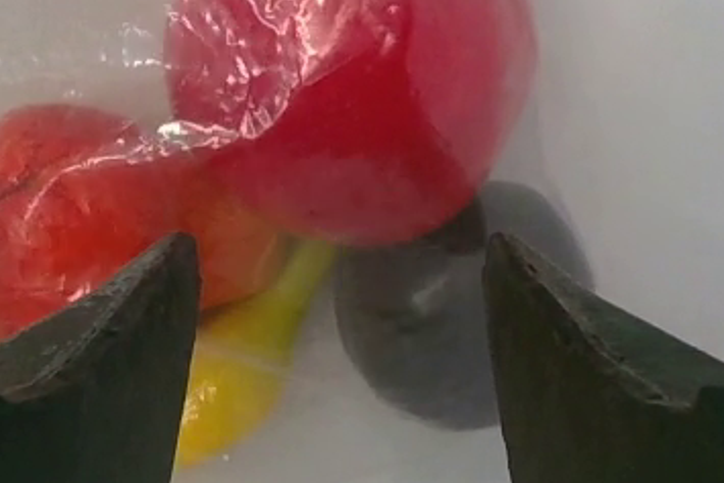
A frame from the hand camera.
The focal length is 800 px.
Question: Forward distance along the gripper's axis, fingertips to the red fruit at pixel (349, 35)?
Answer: 2.4 centimetres

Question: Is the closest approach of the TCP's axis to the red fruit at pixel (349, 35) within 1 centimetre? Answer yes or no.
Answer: no

